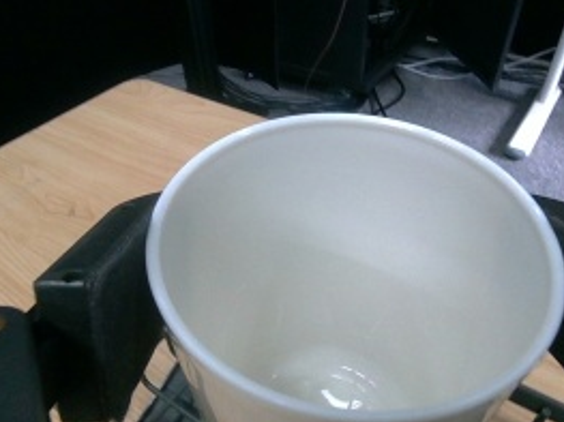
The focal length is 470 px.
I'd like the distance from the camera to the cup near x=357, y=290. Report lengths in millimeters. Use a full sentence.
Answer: The depth at the cup near x=357, y=290 is 133 mm.
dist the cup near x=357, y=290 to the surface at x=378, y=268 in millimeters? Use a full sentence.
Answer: The distance from the cup near x=357, y=290 to the surface at x=378, y=268 is 11 mm.
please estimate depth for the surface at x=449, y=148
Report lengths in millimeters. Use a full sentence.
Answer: From where the picture was taken, the surface at x=449, y=148 is about 94 mm away.
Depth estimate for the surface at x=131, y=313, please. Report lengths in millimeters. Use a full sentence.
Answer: The surface at x=131, y=313 has a depth from the camera of 78 mm.
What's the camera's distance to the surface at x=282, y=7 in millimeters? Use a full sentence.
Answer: The camera sees the surface at x=282, y=7 at a depth of 1434 mm.
